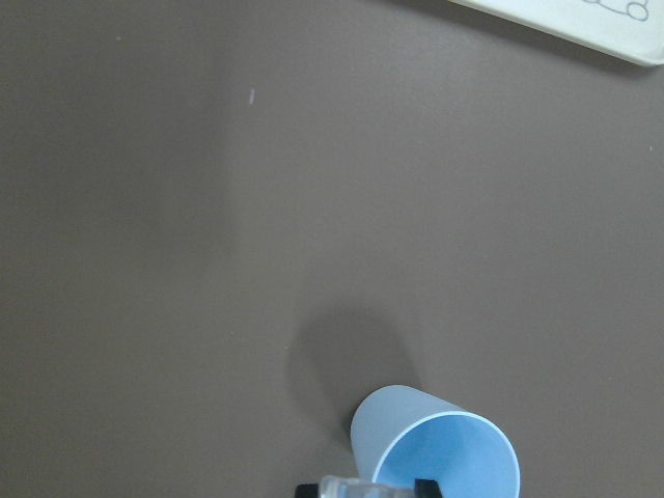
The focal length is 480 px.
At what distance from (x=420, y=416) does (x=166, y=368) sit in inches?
5.81

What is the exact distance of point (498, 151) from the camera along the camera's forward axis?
0.322 metres

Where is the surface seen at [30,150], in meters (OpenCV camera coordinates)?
(-0.166, -0.055, 0.264)

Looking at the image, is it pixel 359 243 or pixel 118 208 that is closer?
pixel 118 208

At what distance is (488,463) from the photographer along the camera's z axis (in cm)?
25.9

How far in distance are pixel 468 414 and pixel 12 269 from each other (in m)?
0.252

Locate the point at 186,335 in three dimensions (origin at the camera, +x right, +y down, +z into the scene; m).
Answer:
(-0.086, 0.049, 0.283)

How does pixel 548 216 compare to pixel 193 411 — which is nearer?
pixel 193 411

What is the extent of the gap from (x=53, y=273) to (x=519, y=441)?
0.311 m

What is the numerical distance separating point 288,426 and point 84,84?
23.2cm

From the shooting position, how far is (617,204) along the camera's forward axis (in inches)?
13.45

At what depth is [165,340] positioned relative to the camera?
11.03 inches

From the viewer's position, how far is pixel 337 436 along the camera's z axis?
0.990 feet

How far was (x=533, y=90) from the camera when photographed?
0.327m

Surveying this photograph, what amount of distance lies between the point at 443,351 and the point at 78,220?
9.24 inches

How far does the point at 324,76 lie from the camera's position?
0.976ft

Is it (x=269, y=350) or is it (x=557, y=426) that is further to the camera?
(x=557, y=426)

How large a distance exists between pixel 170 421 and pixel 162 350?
0.042 m

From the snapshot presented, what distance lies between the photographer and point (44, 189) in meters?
0.266

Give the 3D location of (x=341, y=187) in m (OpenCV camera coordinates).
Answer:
(0.006, -0.040, 0.300)

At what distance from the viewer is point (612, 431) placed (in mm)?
343
